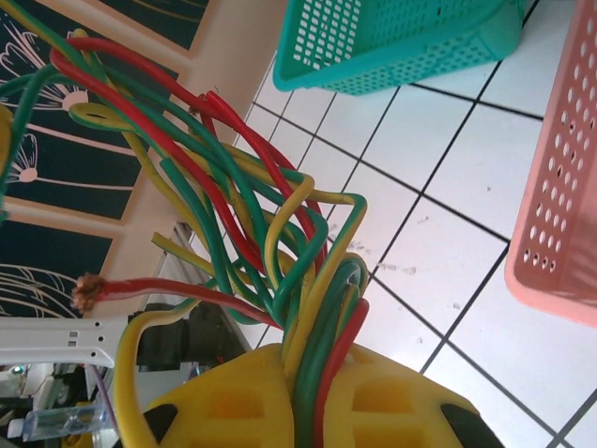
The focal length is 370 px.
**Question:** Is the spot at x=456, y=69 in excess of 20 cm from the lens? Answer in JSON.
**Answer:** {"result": true}

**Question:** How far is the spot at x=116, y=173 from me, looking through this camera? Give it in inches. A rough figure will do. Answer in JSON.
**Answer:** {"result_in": 27}

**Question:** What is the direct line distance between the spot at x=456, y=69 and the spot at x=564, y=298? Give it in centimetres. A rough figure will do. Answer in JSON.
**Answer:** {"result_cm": 25}

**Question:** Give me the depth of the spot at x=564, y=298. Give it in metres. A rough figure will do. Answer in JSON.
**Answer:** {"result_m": 0.20}

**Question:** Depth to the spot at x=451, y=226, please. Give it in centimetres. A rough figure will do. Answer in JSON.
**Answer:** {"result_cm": 34}

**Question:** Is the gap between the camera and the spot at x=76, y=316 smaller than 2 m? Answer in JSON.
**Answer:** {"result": true}

